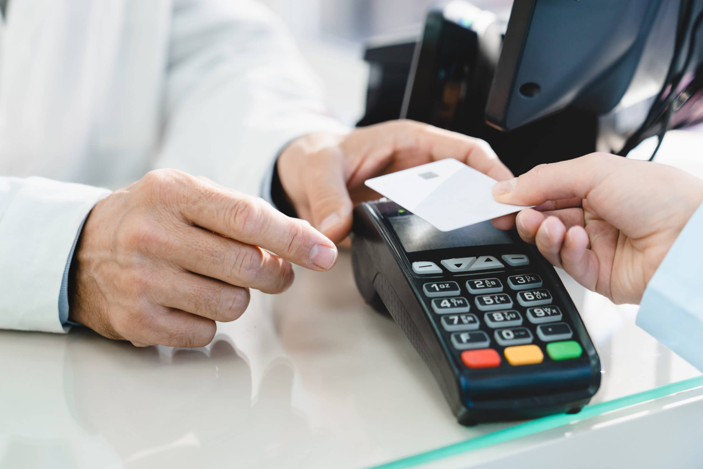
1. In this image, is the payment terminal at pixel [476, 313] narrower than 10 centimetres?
yes
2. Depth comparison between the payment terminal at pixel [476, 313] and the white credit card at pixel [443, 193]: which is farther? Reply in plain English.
Of the payment terminal at pixel [476, 313] and the white credit card at pixel [443, 193], the one sitting further away is the white credit card.
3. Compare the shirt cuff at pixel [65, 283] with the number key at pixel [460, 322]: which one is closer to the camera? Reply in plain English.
Of the shirt cuff at pixel [65, 283] and the number key at pixel [460, 322], the one in front from the camera's view is the number key.
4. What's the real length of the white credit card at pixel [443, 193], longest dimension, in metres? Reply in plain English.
The length of the white credit card at pixel [443, 193] is about 0.088 metres.
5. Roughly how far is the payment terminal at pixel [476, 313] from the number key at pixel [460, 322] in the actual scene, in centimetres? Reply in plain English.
The distance from the payment terminal at pixel [476, 313] to the number key at pixel [460, 322] is 1.1 centimetres.
